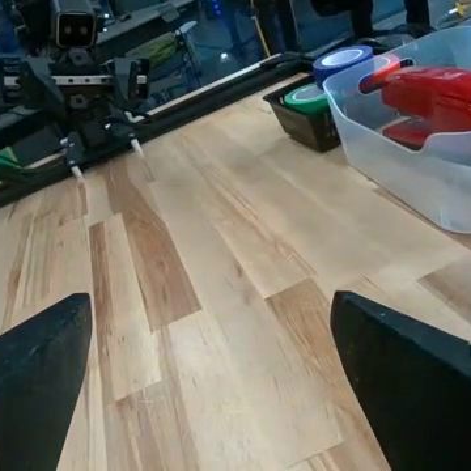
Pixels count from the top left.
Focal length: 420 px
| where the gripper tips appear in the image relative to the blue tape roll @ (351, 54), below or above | Below |
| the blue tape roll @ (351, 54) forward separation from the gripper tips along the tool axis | 40.0 cm |
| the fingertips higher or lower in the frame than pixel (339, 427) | Higher |
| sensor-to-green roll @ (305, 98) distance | 46.6 cm |
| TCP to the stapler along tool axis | 21.0 cm |
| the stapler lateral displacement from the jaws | Right 17.9 cm |
